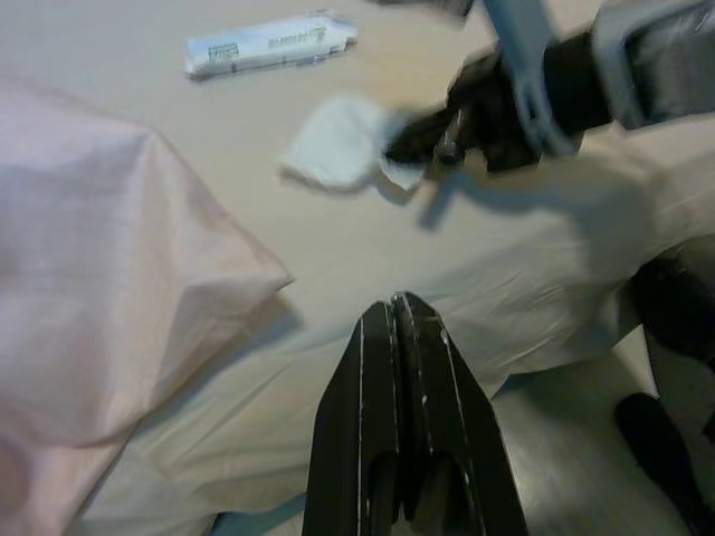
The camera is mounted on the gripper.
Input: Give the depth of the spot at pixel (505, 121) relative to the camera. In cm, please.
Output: 24.9 cm
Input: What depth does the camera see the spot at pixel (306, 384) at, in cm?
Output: 24.8 cm
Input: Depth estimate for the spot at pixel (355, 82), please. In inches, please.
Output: 14.0 in
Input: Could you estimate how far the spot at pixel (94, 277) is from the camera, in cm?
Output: 18.5 cm
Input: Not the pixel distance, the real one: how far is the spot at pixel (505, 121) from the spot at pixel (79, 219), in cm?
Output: 21.1 cm
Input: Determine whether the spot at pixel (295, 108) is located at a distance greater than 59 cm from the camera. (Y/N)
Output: N
